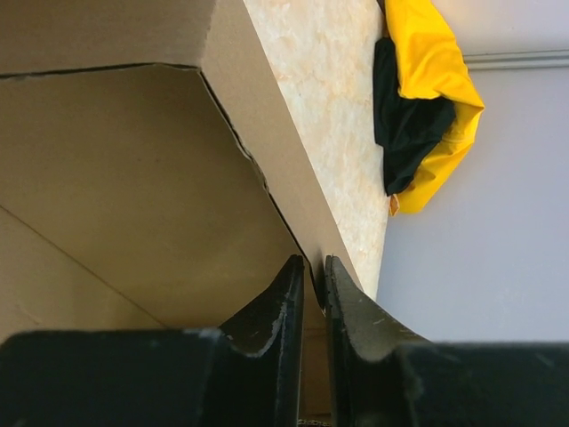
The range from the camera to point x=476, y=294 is 84.0 centimetres.
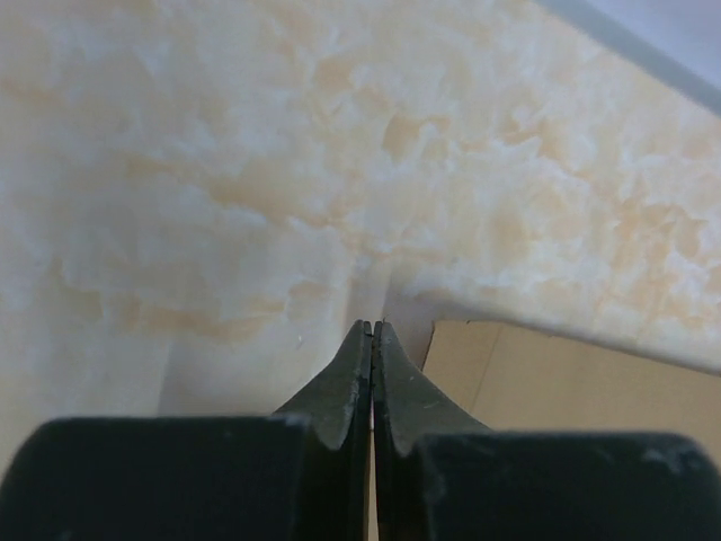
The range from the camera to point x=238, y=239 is 18.5 centimetres.
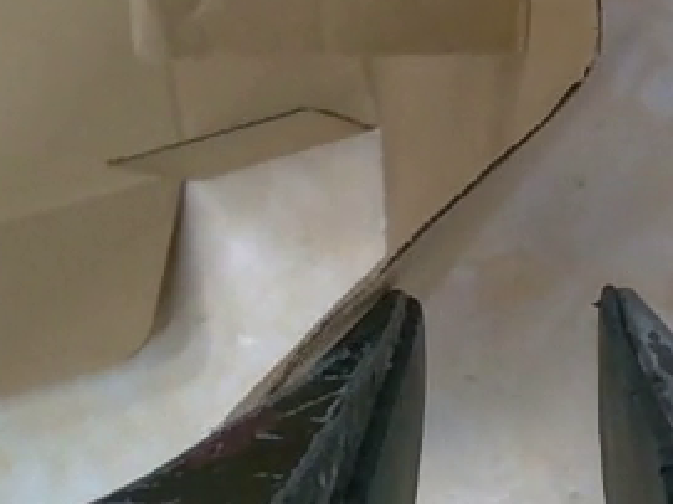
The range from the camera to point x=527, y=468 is 28.5 centimetres.
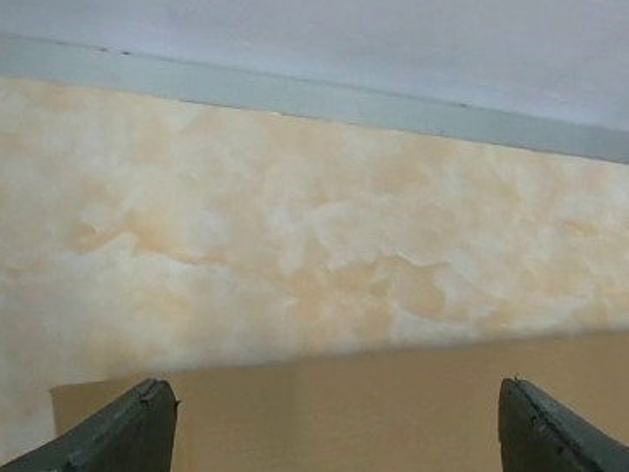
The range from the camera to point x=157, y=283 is 29.4 centimetres.
